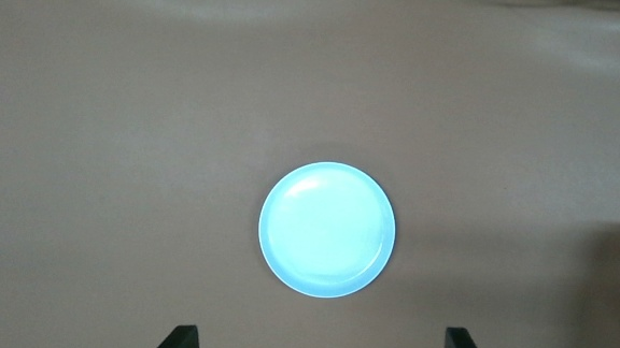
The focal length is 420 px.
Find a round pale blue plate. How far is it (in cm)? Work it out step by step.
Pixel: (326, 223)
Edge pixels: (259, 229), (394, 229)
Size in pixels = 394 - 259 = 135 px
Physical size ≈ 18.4 cm
Depth = focal length · physical size / size in pixels = 420 · 18.4 / 135 = 57.2 cm
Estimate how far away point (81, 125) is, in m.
0.583
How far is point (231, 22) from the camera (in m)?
0.587
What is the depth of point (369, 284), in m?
0.586
